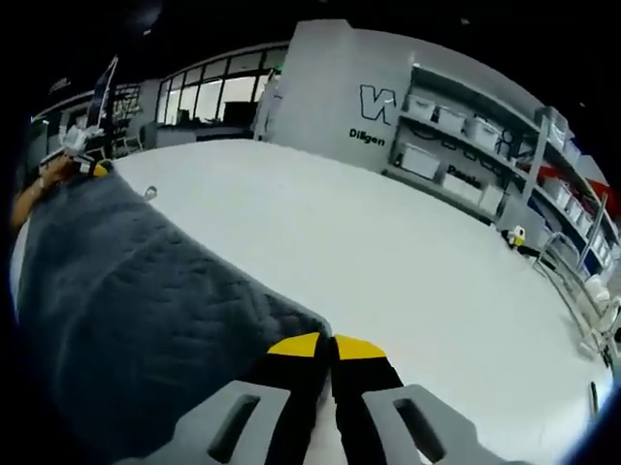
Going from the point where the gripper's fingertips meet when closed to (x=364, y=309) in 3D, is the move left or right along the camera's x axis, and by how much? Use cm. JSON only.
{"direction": "right", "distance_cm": 2.7}

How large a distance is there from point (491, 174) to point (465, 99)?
95.6 centimetres

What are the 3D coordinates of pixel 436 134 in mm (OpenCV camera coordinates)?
(1347, -1247, 1893)

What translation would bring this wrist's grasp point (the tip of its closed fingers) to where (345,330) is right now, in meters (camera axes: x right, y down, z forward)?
(0.008, 0.014, 0.019)

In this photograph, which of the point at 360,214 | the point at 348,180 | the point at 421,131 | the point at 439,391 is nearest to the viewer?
the point at 439,391

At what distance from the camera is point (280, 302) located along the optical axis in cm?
14.5

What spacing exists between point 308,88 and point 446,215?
2557 mm

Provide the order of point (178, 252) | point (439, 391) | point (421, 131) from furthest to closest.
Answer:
1. point (421, 131)
2. point (178, 252)
3. point (439, 391)

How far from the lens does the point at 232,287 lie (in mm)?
146

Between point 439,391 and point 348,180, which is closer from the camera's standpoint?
point 439,391

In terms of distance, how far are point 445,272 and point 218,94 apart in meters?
5.03

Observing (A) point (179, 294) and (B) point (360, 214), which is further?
(B) point (360, 214)

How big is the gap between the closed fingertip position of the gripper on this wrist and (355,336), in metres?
0.03

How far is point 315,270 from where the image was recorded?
0.666ft

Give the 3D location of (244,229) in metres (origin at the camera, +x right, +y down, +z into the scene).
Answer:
(-0.092, -0.014, 0.235)

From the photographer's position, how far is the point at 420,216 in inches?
18.17

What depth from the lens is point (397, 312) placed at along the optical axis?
175mm

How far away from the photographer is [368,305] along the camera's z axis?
17.6cm

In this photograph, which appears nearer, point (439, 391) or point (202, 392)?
point (202, 392)

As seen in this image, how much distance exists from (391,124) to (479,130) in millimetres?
1097

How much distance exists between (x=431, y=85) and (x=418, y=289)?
2.54 m

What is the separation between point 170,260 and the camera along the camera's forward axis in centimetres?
14.9

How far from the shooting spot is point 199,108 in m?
3.54

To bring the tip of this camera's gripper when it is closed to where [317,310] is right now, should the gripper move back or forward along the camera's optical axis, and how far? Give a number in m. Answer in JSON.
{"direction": "forward", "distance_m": 0.032}

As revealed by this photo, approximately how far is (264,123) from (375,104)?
1405mm

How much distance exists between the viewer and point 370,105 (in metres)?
2.07

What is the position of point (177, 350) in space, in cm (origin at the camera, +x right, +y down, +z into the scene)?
(-8.6, 6.6, 8.7)
